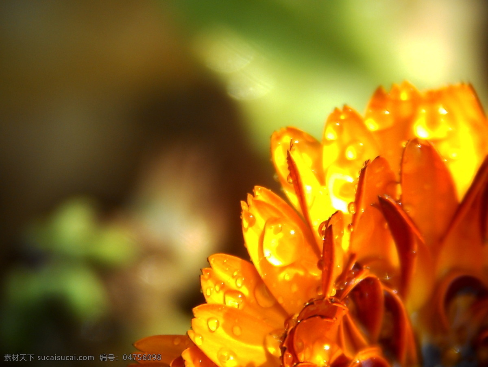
the small water bead at column 281, row 242 observed depth (m) = 0.063
range to pixel column 361, row 291 (m) = 0.066
pixel column 127, row 293 / pixel column 277, row 249 distance (m) = 0.028
